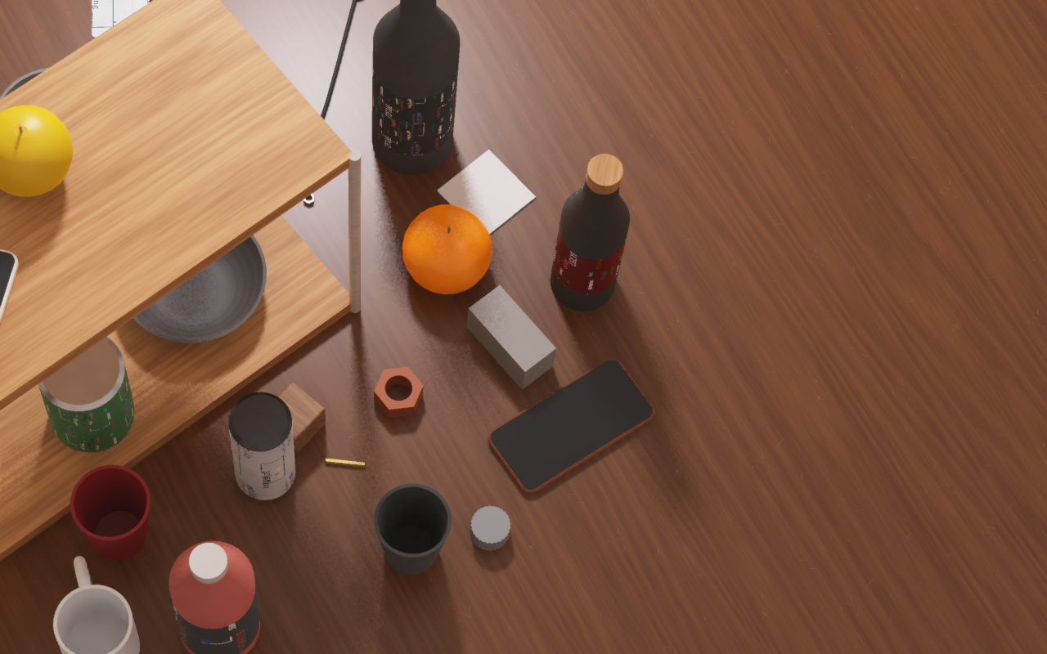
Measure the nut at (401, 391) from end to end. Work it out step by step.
Real size ≈ 4.3 cm
Endpoints: (374, 395), (422, 389)
Size in pixels = √((422 - 374)² + (395 - 389)²) = 48 px
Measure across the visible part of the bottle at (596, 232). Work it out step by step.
Real size ≈ 5.9 cm
Endpoints: (559, 225), (626, 239)
Size in pixels = √((626 - 559)² + (239 - 225)²) = 68 px
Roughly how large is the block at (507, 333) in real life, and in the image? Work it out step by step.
Real size ≈ 8.6 cm
Endpoints: (479, 301), (542, 373)
Size in pixels = √((542 - 479)² + (373 - 301)²) = 96 px
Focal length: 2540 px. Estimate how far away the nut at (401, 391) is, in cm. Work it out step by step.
Distance from the camera = focal length · real size / size in pixels = 2540 · 4.3 / 48 = 227.5 cm
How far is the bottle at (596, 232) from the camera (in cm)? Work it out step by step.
Distance from the camera = focal length · real size / size in pixels = 2540 · 5.9 / 68 = 220.4 cm
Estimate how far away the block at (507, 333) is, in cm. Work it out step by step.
Distance from the camera = focal length · real size / size in pixels = 2540 · 8.6 / 96 = 227.5 cm
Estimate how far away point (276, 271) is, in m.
2.299
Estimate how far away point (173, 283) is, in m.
1.976
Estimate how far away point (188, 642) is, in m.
2.139
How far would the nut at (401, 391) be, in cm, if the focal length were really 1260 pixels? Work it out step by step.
Distance from the camera = focal length · real size / size in pixels = 1260 · 4.3 / 48 = 112.9 cm
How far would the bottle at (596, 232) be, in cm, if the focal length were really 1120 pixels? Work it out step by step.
Distance from the camera = focal length · real size / size in pixels = 1120 · 5.9 / 68 = 97.2 cm
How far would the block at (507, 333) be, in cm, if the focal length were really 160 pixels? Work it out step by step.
Distance from the camera = focal length · real size / size in pixels = 160 · 8.6 / 96 = 14.3 cm
